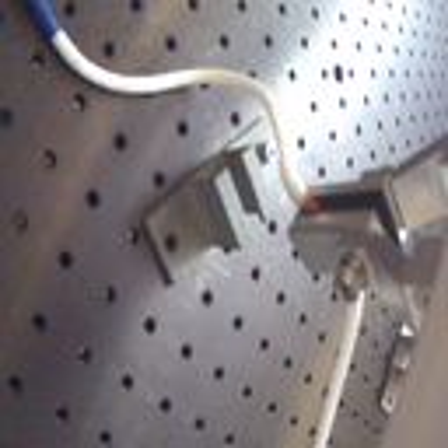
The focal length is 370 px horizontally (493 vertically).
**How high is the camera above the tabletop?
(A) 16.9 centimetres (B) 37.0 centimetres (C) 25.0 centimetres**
A

